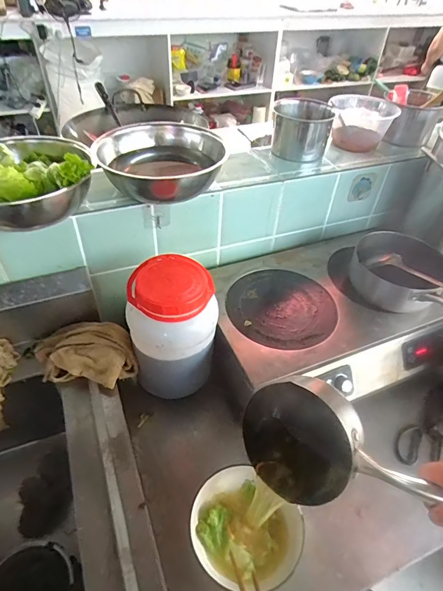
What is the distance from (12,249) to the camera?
0.689m

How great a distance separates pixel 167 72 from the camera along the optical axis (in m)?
2.553

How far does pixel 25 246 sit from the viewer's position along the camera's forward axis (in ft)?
2.284

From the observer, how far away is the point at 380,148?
3.173ft

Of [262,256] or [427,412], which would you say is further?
[262,256]

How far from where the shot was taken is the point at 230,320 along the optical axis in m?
0.779

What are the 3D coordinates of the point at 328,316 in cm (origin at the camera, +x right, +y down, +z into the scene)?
(22.7, 4.5, 80.7)

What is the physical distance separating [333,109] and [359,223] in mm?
294

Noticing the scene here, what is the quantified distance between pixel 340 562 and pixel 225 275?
0.581 metres

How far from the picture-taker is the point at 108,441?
653 mm

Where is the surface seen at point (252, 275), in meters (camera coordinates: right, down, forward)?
(0.071, -0.046, 0.878)

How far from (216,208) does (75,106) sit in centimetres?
224.4

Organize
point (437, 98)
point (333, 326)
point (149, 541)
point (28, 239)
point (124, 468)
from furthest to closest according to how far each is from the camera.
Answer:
point (437, 98) → point (333, 326) → point (28, 239) → point (124, 468) → point (149, 541)

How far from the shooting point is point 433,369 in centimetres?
83.0

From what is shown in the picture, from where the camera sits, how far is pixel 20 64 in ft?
7.616

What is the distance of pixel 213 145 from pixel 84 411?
58.9cm

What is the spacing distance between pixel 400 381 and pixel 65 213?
76.0 centimetres

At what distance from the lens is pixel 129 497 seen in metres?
0.585

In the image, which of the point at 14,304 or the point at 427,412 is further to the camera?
the point at 427,412

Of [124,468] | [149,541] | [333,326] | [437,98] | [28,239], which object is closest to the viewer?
[149,541]

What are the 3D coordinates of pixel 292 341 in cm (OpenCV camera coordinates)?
(14.0, 9.2, 75.2)

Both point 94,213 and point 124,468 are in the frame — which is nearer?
point 124,468

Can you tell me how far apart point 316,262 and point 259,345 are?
321 millimetres
